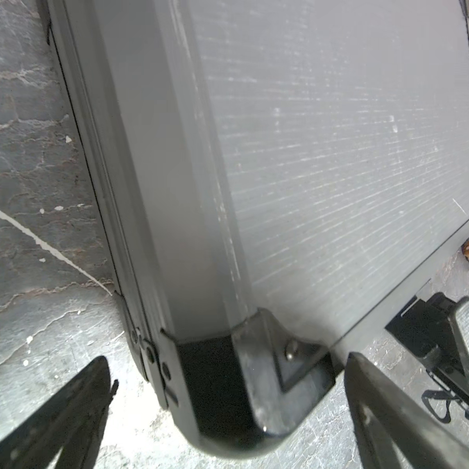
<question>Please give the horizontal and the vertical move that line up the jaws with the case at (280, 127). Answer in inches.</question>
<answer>Right: 0.7 inches, then up: 3.0 inches</answer>
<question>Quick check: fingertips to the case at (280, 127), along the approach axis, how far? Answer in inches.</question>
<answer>1.0 inches</answer>
